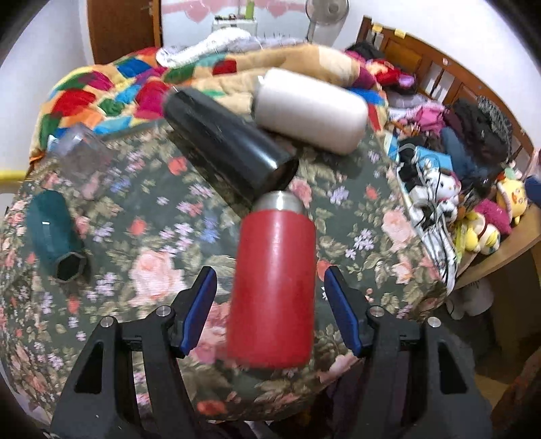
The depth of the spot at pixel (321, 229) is 20.6 centimeters.
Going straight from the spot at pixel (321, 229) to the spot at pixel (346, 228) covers 2.9 centimeters.
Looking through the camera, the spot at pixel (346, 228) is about 21.0 centimeters away.
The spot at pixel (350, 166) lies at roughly 25.7 centimeters from the camera.
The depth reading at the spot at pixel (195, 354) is 13.6 centimeters.
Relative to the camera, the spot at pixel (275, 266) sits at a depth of 12.6 centimeters.
